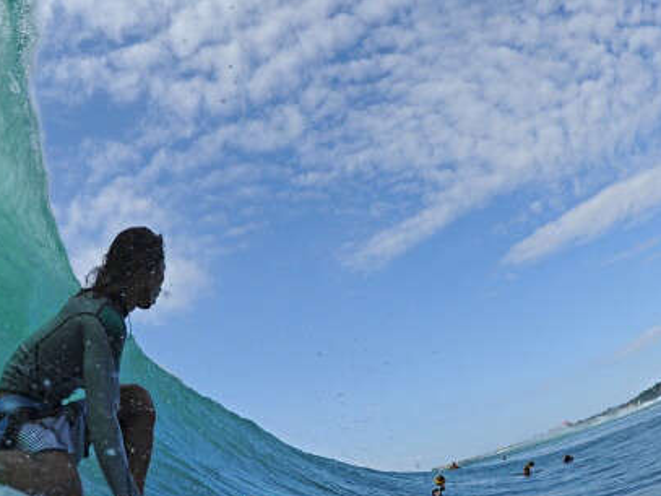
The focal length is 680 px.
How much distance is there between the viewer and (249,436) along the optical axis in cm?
1646

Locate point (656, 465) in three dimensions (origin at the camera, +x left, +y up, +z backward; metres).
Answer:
(-6.37, -4.25, -13.53)

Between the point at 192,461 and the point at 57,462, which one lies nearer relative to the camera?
the point at 57,462

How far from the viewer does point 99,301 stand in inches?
112

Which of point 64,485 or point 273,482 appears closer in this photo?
point 64,485

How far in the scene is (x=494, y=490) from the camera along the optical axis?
17.3m

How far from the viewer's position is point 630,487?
10959 millimetres

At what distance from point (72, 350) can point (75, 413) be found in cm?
35

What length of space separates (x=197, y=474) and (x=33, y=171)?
14.2 ft

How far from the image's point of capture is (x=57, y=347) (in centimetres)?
285

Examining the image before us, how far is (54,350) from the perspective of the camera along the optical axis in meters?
2.86

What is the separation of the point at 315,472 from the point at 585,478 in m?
6.16

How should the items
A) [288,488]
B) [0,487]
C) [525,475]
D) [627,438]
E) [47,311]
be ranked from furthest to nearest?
[627,438] > [525,475] > [288,488] > [47,311] > [0,487]

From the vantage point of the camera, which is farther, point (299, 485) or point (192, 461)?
point (299, 485)

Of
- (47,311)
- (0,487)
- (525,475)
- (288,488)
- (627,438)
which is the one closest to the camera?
(0,487)

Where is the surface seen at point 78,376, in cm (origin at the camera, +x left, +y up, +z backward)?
(107, -54, -291)

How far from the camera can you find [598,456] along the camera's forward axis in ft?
78.7

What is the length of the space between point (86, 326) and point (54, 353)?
219 millimetres

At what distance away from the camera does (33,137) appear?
818 centimetres

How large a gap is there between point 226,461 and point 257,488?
1281mm

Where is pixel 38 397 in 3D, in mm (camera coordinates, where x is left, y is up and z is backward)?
(1245, -636, -2919)

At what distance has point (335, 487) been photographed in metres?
14.2

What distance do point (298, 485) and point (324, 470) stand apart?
478cm
